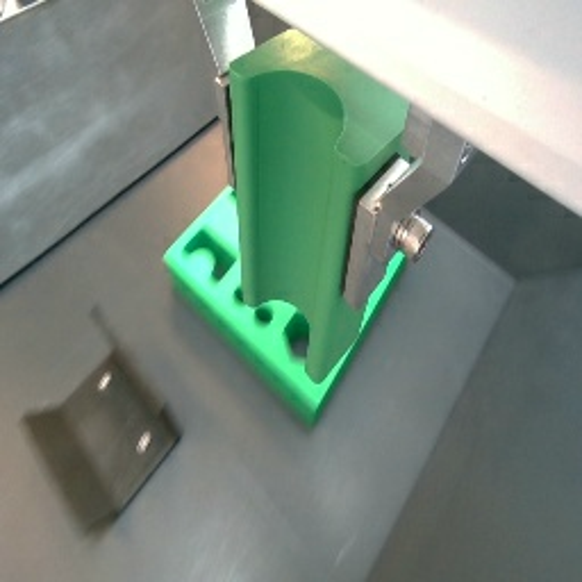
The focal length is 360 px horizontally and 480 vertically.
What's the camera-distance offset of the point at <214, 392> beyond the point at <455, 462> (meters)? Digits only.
0.055
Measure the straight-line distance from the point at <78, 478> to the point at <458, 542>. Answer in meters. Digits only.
0.356
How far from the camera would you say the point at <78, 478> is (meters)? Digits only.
0.347
